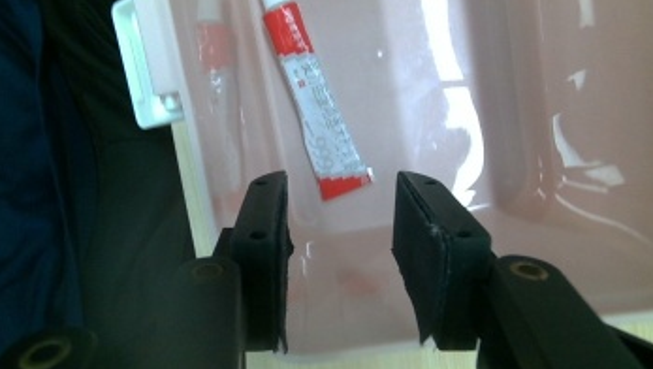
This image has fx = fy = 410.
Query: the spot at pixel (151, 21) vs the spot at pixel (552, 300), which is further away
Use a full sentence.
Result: From the camera's viewpoint, the farther of the spot at pixel (151, 21) and the spot at pixel (552, 300) is the spot at pixel (151, 21).
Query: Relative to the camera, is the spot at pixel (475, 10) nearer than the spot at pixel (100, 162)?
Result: yes
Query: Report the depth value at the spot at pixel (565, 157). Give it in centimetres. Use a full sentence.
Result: The depth of the spot at pixel (565, 157) is 24.6 centimetres.
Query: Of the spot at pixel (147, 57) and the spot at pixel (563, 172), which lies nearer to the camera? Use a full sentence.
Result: Comparing the spot at pixel (147, 57) with the spot at pixel (563, 172), the nearer to the camera is the spot at pixel (147, 57).
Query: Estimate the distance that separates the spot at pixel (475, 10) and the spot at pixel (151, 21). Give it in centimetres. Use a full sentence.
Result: From the spot at pixel (475, 10) to the spot at pixel (151, 21) it is 18.8 centimetres.
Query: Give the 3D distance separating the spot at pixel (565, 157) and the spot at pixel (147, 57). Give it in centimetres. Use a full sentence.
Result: The spot at pixel (147, 57) lies at a distance from the spot at pixel (565, 157) of about 23.2 centimetres.
